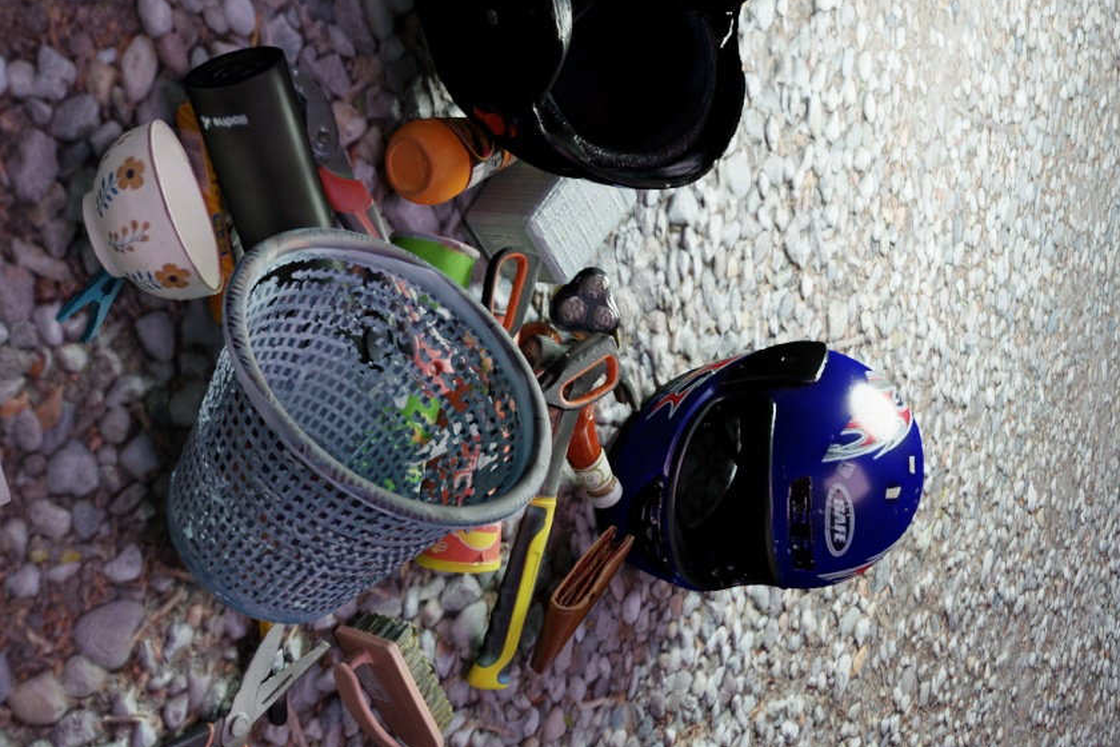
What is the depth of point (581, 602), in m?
1.117
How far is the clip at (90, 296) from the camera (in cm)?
78.6
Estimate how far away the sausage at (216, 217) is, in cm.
83.5
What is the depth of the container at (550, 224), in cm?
103.3
